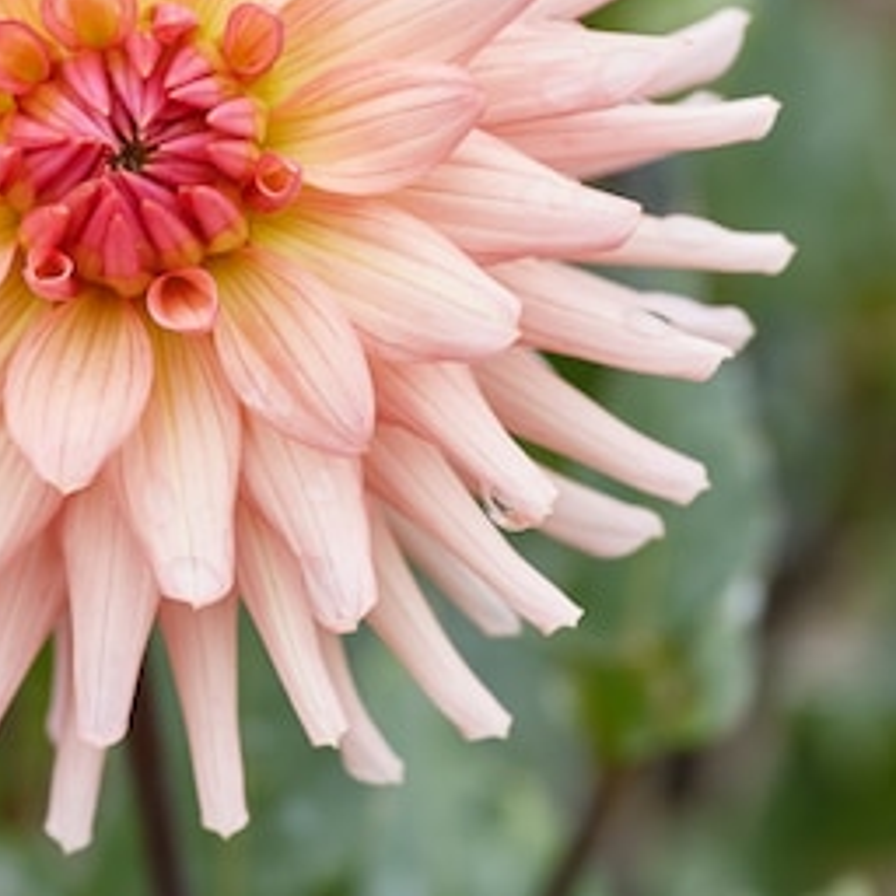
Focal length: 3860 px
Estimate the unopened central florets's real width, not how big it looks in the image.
2.7 centimeters.
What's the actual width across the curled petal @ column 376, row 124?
1.0 centimeters.
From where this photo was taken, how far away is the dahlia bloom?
31.8 centimeters.
